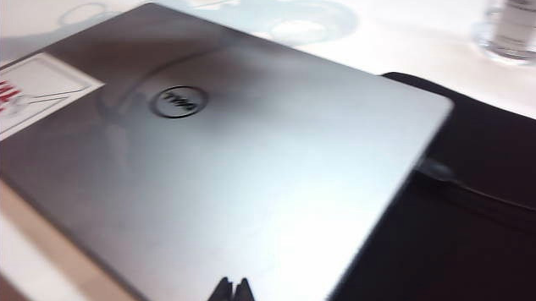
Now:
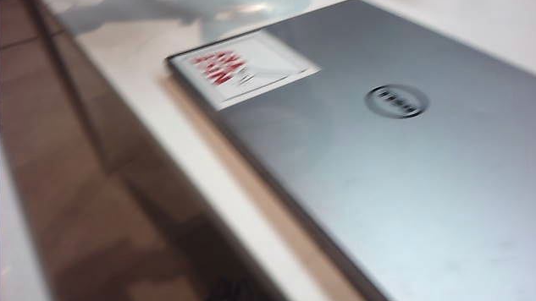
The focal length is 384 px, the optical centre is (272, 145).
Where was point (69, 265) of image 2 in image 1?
out of view
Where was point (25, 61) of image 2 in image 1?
out of view
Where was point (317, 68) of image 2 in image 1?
[100, 84]
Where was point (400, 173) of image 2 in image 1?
[174, 172]
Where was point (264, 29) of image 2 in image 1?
[47, 49]
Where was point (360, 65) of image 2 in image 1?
[147, 71]
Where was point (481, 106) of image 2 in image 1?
[255, 92]
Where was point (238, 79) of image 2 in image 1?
[14, 109]
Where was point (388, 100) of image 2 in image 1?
[171, 102]
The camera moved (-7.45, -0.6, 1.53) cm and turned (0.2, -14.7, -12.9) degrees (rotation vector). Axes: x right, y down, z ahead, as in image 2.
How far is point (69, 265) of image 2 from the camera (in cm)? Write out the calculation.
Same point in image 1: out of view, so can't triangulate
Depth by eye ≈ 104.6 cm
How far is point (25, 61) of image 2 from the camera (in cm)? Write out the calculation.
Same point in image 1: out of view, so can't triangulate
Depth by eye ≈ 185.2 cm
